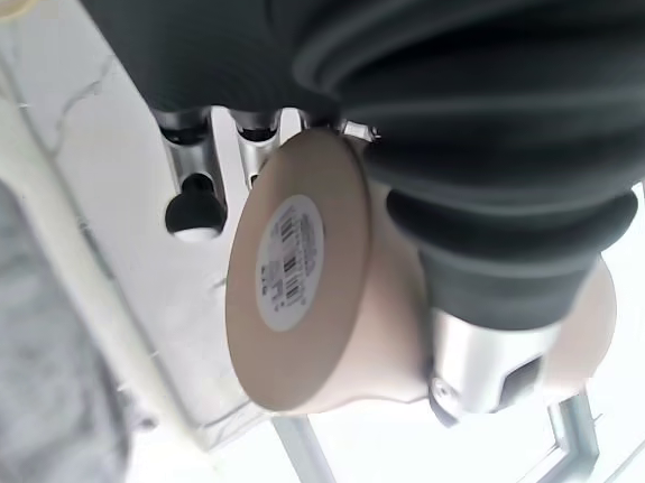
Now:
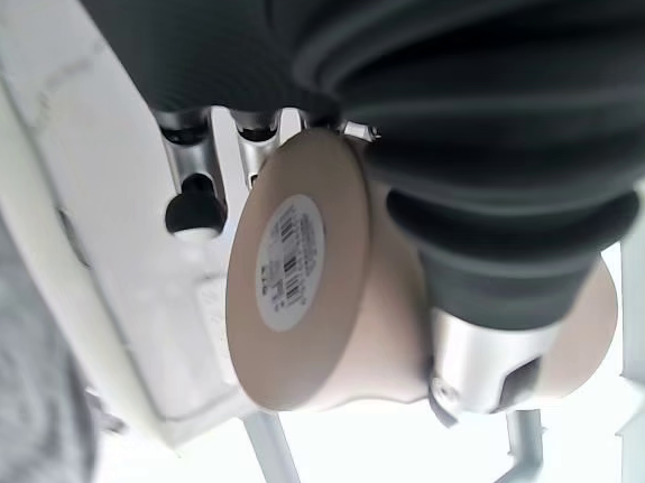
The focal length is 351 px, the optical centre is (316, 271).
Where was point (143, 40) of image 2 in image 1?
on the gripper
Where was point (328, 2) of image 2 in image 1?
on the gripper
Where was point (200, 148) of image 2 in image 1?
on the gripper
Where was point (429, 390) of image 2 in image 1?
on the gripper
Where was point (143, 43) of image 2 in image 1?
on the gripper
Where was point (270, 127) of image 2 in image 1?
on the gripper
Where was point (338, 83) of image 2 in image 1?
on the gripper
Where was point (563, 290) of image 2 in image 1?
on the gripper
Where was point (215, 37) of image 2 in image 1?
on the gripper
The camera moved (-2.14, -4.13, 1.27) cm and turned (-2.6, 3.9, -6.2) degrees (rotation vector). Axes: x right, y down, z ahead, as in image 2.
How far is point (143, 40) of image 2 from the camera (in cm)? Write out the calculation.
Match in image 1: it moves with the camera, so can't triangulate
Depth ~ 7.2 cm
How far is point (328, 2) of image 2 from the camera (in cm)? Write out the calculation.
Match in image 1: it moves with the camera, so can't triangulate
Depth ~ 5.2 cm
